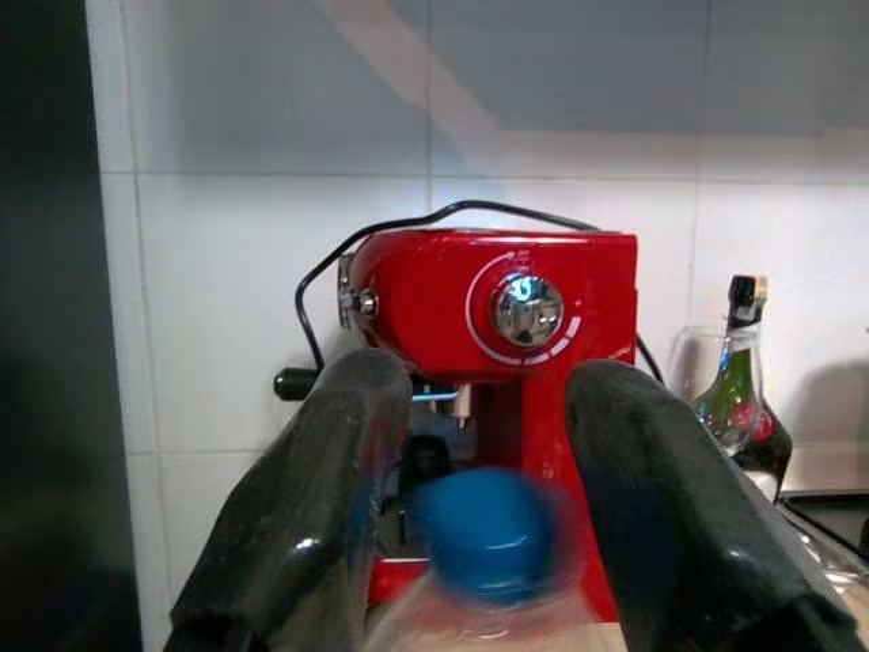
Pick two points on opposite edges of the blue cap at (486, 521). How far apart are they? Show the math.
Physical size ≈ 2.5 cm
Opposite edges: (479, 469), (498, 601)
Size in pixels = √((498 − 479)² + (601 − 469)²) = 133 px
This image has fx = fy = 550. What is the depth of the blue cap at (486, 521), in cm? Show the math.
Distance = focal length × physical size / size in pixels = 550 × 2.5 / 133 = 10.3 cm
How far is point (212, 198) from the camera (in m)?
0.550
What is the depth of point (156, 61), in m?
0.526
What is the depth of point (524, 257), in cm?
35.9
